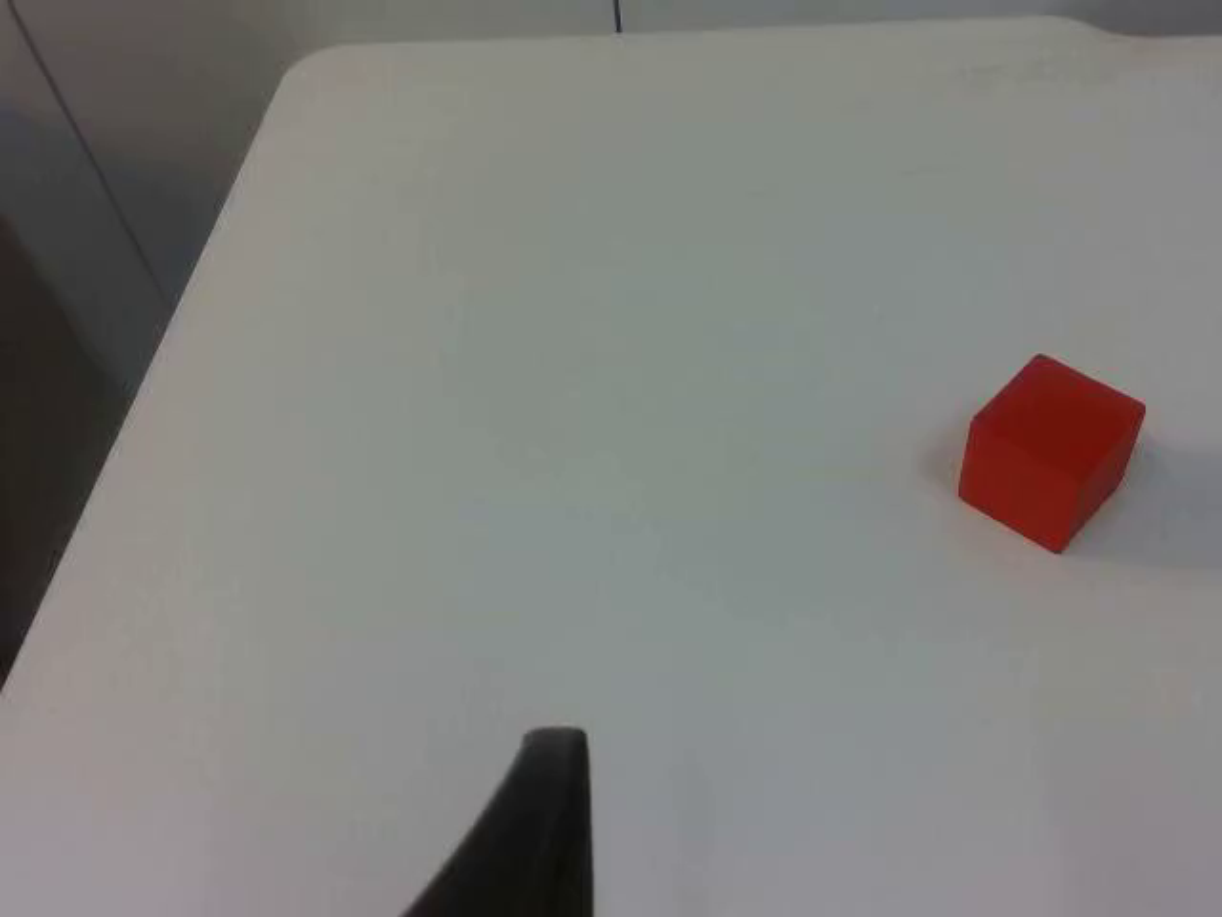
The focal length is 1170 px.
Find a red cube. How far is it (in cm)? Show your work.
Position in the image: (1049, 451)
Endpoints: (1008, 527), (1084, 375)
Size in pixels = √((1084 − 1008)² + (527 − 375)²) = 170 px
Actual size ≈ 6.7 cm
Depth = focal length × actual size / size in pixels = 1170 × 6.7 / 170 = 46.1 cm
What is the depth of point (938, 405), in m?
0.530
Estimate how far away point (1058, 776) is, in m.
0.416
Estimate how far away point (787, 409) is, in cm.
53.7
